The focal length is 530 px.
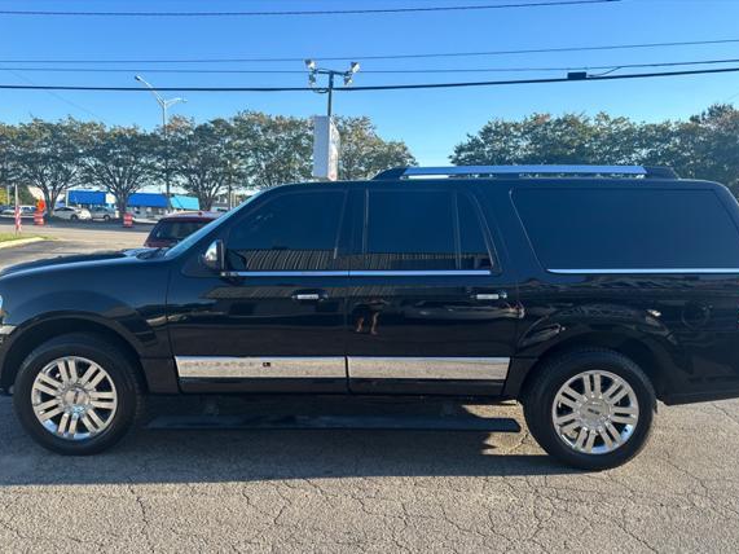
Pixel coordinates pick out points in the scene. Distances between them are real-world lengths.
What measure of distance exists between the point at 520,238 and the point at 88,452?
10.6 feet

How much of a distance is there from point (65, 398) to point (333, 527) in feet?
6.73

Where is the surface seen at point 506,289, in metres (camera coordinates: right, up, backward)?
(0.89, -0.08, -3.44)

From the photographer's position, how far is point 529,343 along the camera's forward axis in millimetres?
3477

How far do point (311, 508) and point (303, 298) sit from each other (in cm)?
126

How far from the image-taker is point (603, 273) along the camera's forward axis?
347cm

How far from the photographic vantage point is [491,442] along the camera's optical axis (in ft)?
13.0

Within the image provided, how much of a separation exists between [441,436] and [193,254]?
90.7 inches

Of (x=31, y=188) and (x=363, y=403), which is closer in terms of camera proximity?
(x=363, y=403)

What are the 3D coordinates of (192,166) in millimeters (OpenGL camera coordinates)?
(-16093, 10037, -47478)

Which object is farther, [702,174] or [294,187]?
[702,174]

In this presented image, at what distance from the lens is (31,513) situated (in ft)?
9.38

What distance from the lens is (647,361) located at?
12.0 feet

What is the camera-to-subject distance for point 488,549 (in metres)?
2.65

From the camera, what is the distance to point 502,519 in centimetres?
292

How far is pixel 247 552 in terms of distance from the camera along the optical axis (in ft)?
8.46

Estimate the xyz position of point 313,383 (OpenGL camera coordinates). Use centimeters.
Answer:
(-37, -72, -353)

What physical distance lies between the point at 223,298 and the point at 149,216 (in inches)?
2708

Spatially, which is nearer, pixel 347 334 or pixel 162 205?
pixel 347 334

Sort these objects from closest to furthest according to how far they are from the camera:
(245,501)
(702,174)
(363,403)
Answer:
(245,501) → (363,403) → (702,174)

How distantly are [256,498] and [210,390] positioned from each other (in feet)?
2.76

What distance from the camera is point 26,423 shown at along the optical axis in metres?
3.50

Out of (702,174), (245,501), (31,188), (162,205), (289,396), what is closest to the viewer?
(245,501)
